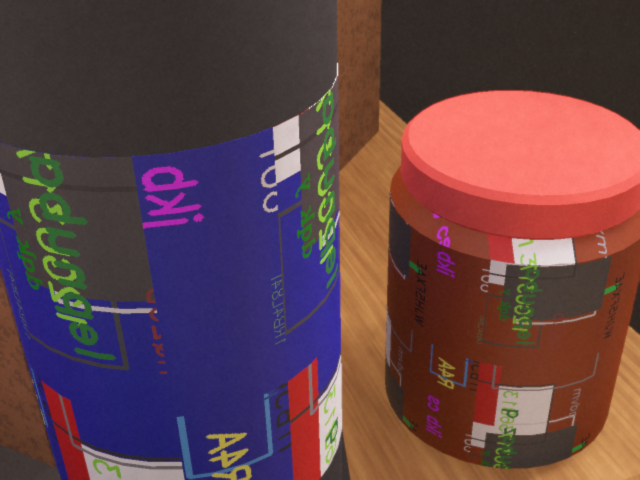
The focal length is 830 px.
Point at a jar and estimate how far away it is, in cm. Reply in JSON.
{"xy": [511, 274], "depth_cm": 24.2}
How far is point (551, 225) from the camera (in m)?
0.23
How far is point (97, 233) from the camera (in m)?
0.17
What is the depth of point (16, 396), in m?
0.28
